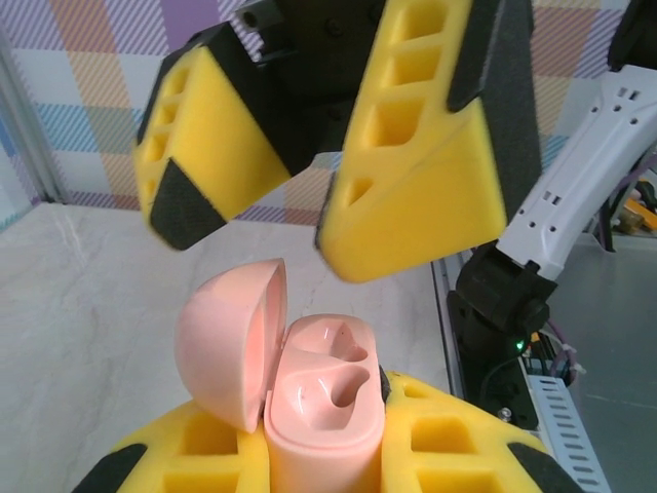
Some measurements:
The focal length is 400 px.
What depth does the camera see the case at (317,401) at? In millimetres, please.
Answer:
71 millimetres.
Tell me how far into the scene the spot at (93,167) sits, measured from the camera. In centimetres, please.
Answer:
78 centimetres.
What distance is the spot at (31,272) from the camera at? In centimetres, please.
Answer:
59 centimetres.
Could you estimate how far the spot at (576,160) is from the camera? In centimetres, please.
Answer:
36 centimetres.
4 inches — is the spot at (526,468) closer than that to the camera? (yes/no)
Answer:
Yes.
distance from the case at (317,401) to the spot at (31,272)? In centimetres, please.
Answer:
67 centimetres.
